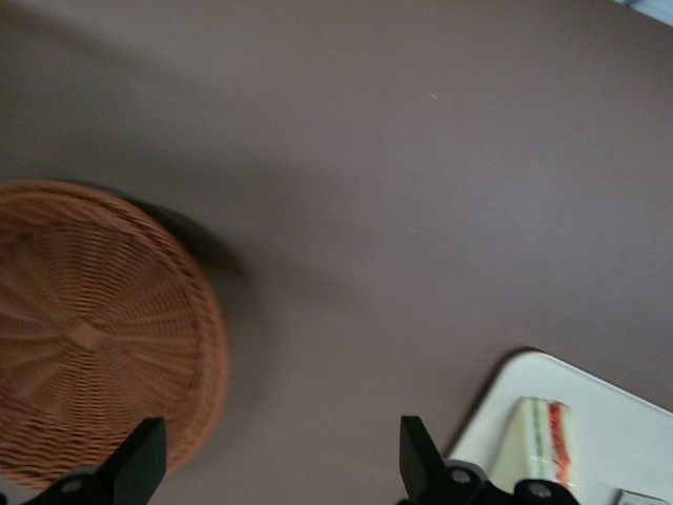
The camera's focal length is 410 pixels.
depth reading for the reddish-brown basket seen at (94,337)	39.4 centimeters
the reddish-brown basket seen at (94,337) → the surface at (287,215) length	22.4 centimeters
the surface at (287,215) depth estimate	37.9 centimeters
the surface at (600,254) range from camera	37.7 centimeters
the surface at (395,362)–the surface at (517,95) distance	26.9 centimeters
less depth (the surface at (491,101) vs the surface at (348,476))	the surface at (491,101)
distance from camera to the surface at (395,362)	40.3 centimeters
